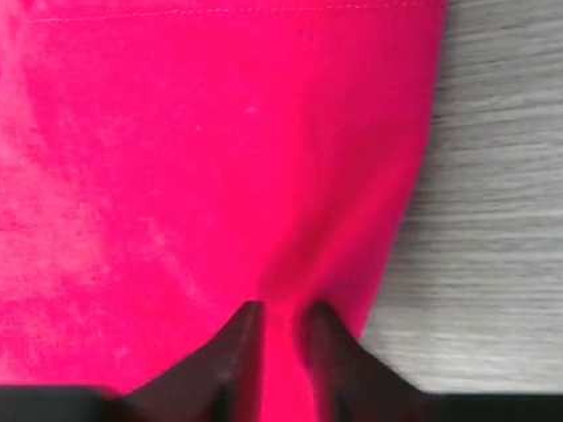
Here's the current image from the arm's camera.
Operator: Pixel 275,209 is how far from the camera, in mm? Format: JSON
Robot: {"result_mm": 147}
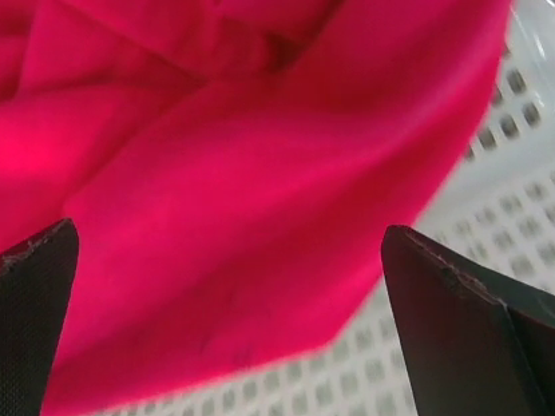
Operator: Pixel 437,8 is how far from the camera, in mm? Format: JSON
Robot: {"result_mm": 154}
